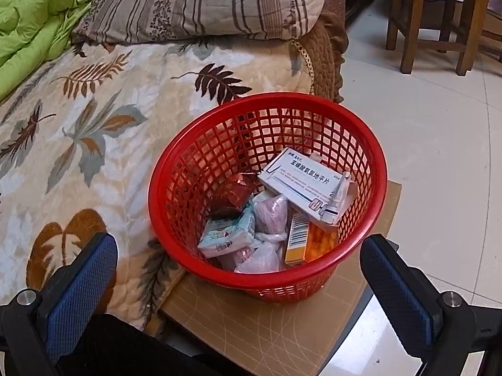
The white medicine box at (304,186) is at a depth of 295 mm.
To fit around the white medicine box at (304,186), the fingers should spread 53 mm.
